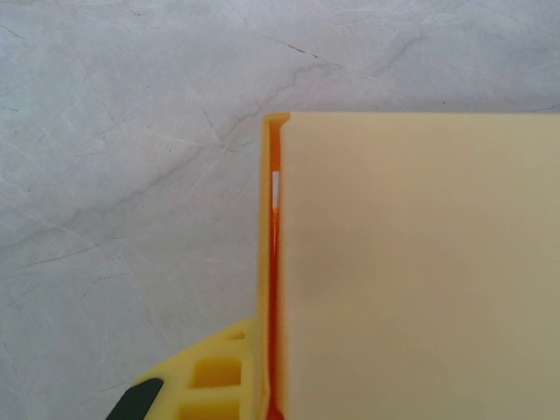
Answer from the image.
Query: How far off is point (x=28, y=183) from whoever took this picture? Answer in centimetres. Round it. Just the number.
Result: 16
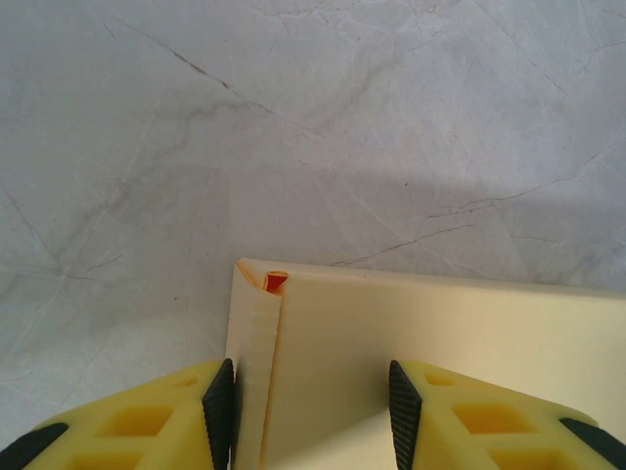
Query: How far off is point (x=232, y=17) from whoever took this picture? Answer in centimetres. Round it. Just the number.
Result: 11
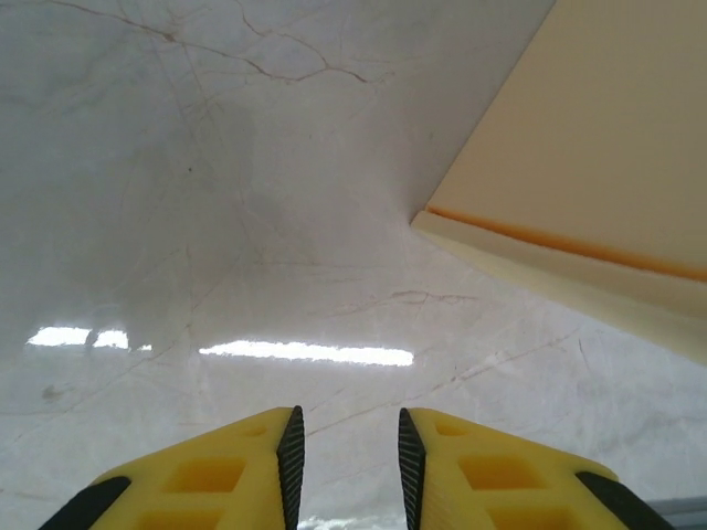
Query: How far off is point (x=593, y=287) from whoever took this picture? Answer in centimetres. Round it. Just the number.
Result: 7
